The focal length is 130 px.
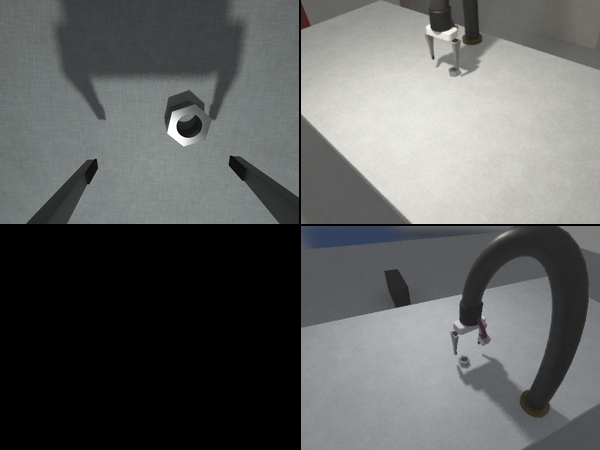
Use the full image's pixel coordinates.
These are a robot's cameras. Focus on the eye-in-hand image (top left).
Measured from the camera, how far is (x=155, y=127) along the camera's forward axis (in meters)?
0.150

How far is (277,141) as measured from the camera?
0.151 meters

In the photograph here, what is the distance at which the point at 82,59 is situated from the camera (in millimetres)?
133

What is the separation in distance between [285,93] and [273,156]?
0.074m

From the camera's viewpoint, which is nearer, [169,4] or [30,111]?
[169,4]

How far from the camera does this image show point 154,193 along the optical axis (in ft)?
0.572

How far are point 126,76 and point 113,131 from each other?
6.5 cm

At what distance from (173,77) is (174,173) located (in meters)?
0.118

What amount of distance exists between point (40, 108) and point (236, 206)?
0.900 ft

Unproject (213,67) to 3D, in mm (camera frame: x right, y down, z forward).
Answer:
(64, -45, 132)

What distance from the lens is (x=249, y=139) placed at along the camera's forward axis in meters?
0.151

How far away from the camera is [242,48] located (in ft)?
0.415

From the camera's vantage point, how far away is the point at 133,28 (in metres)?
0.125

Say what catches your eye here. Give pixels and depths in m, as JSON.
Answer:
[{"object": "nut", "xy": [192, 132], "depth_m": 0.138}]

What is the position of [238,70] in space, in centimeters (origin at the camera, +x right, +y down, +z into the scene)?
(8.9, -4.2, 13.2)

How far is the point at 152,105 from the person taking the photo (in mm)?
144

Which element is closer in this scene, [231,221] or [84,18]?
[84,18]

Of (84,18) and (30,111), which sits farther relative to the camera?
(30,111)
